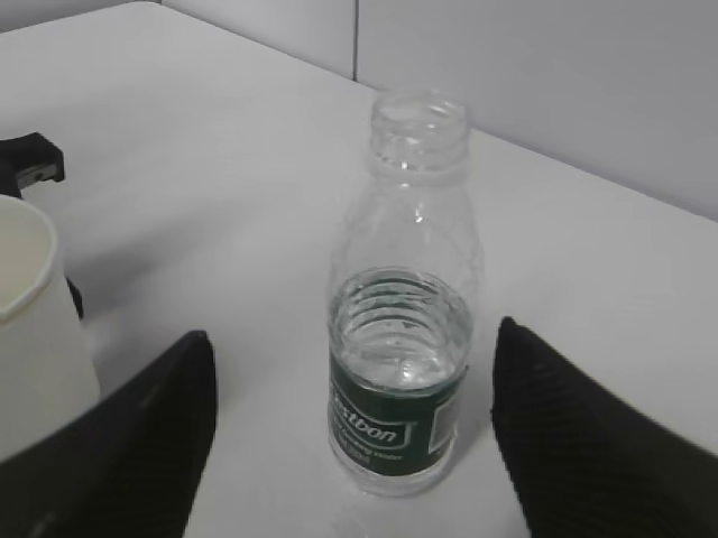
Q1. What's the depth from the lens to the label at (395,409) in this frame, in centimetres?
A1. About 19.9 cm from the camera.

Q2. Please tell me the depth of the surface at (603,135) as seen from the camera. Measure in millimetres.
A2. Close to 458 mm.

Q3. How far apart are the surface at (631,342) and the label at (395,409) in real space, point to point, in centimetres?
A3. It comes to 18.9 cm.

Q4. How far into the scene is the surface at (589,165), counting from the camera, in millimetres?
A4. Around 480 mm.

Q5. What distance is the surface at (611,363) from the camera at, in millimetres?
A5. Maybe 309 mm.

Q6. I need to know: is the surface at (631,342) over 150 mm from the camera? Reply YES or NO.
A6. YES

